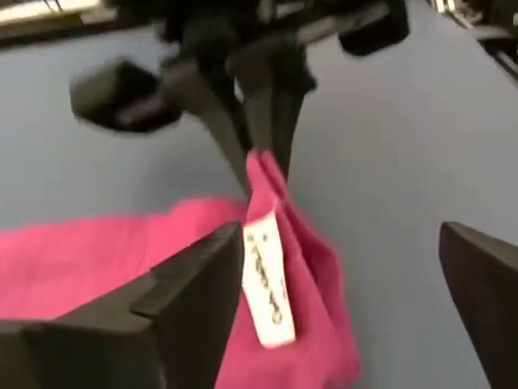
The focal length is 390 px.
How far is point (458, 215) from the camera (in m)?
0.212
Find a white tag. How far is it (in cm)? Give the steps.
Pixel: (265, 292)
Edge pixels: (255, 221), (275, 347)
Apparent size = sqrt((275 - 255)^2 + (347 - 221)^2) = 128 px
True size ≈ 5.3 cm
Distance from the camera = focal length * true size / apparent size = 390 * 5.3 / 128 = 16.1 cm
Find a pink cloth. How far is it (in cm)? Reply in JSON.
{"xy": [25, 274], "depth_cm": 21.5}
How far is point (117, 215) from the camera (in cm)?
24.5
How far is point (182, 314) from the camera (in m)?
0.066
